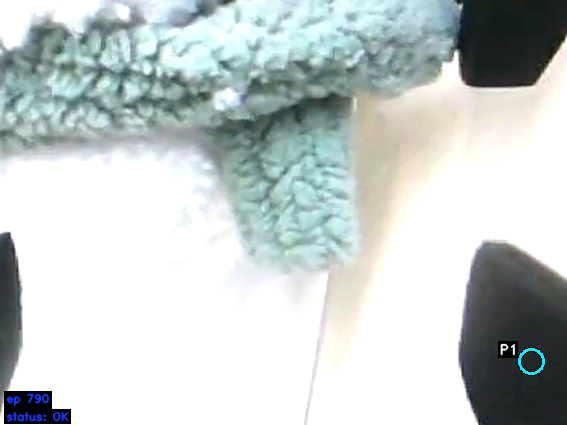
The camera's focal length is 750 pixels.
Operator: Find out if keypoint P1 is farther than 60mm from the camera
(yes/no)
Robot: yes
